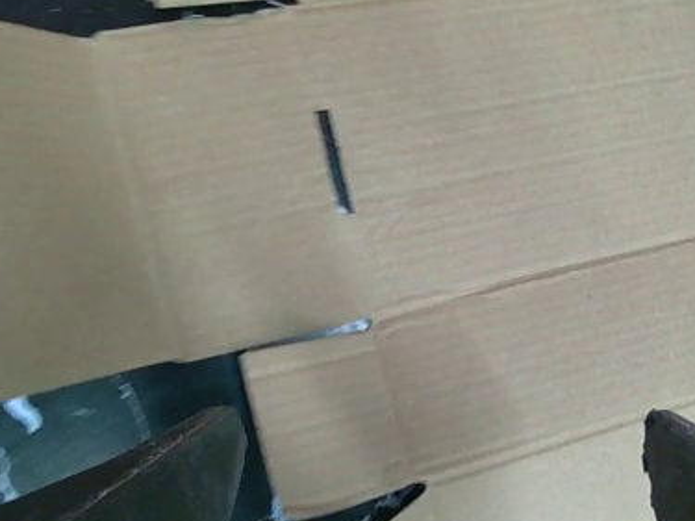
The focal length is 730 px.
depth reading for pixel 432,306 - 8.3 inches
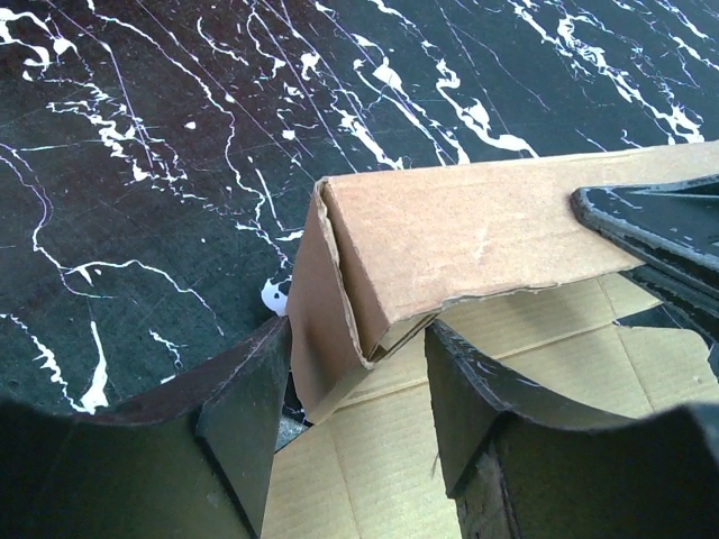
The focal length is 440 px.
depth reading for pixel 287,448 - 6.9 inches
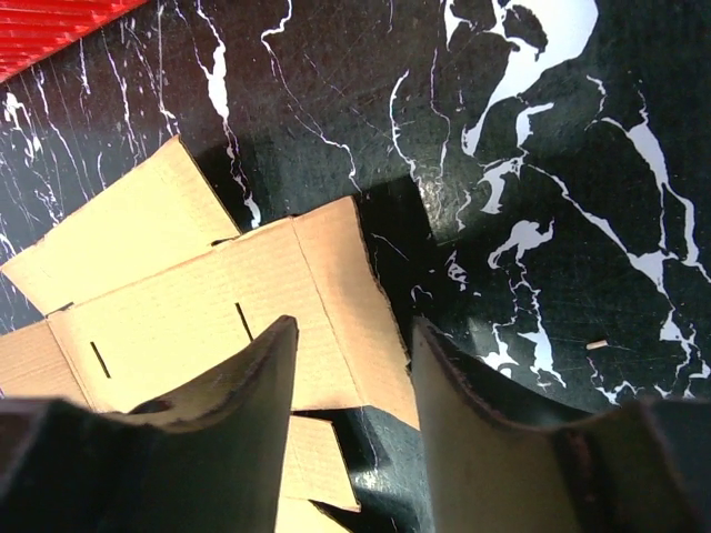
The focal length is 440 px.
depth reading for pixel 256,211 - 7.5 inches
